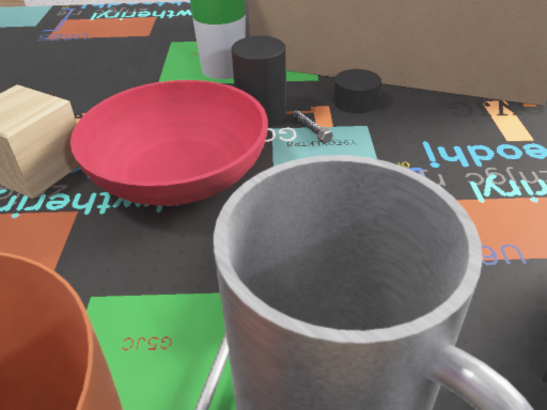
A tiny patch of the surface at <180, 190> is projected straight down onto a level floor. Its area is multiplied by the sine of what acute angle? roughly 13 degrees
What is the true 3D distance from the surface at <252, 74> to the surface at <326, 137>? roughly 7 cm
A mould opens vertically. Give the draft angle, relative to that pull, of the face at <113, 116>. roughly 22 degrees
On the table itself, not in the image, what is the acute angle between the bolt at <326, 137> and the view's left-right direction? roughly 57 degrees
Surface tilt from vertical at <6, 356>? roughly 4 degrees
